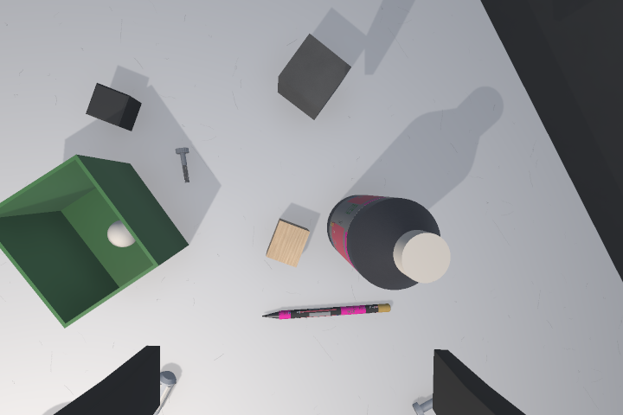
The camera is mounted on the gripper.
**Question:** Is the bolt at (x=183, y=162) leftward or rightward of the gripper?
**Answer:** That's left.

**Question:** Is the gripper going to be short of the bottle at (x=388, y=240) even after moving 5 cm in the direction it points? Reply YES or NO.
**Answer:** YES

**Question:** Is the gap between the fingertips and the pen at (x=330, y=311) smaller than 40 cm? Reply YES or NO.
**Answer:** YES

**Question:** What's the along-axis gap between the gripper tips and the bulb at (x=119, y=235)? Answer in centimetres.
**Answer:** 17.0 cm.

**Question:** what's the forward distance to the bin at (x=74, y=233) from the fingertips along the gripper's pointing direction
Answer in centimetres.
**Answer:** Still 18.6 cm.

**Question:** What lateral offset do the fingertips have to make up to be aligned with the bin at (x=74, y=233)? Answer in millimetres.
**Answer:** 214 mm to the left, roughly.

